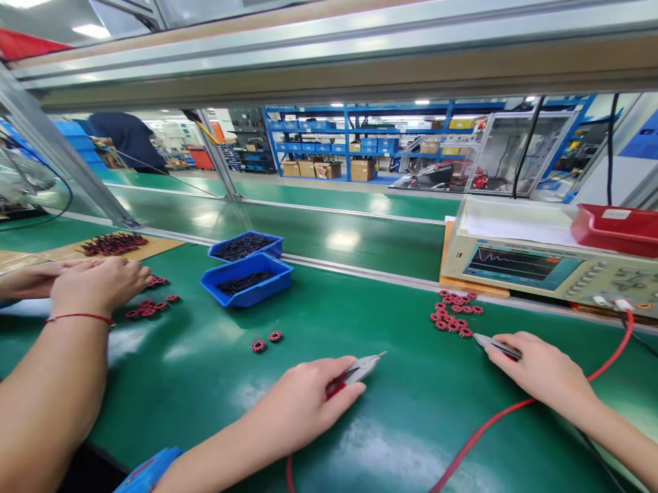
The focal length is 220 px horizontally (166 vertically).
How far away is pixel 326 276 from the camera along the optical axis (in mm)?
486

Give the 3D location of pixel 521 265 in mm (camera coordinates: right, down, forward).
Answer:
(340, 44, 327)

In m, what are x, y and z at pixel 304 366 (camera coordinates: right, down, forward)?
(-0.023, 0.159, 0.218)

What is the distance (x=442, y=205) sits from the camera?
119.4 centimetres

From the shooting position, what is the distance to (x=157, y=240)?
28.97 inches

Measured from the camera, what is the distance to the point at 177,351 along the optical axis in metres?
0.36

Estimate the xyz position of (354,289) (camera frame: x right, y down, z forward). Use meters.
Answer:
(0.054, 0.117, 0.437)

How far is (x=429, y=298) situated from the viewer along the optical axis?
15.31 inches

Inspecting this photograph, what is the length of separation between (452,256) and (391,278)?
0.469 ft

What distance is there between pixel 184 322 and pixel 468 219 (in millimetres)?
592

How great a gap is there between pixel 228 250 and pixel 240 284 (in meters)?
0.14

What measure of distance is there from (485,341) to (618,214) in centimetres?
37.1

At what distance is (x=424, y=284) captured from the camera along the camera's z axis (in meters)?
0.42

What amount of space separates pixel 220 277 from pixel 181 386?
0.743 feet

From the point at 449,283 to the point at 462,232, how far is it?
0.15 metres

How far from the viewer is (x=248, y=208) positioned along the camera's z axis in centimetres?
123.0

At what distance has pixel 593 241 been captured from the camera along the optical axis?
0.859 feet

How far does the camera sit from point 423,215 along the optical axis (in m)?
1.46
